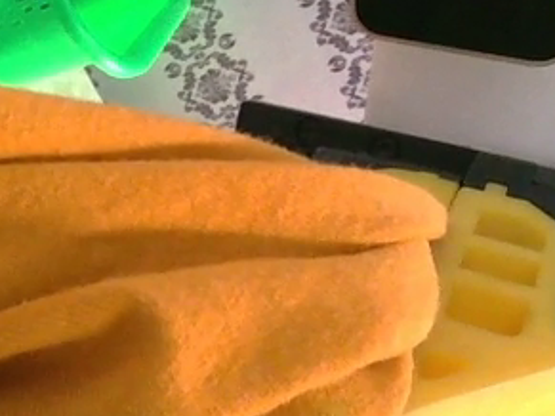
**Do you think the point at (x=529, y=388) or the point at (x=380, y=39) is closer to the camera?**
the point at (x=529, y=388)

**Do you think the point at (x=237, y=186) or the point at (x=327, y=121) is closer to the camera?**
the point at (x=237, y=186)

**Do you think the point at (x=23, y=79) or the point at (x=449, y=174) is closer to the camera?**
the point at (x=449, y=174)

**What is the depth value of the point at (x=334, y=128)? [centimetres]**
16.2 centimetres

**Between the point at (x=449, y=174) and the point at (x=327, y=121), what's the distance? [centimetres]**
2.7 centimetres

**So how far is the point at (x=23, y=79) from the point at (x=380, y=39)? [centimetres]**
37.5 centimetres

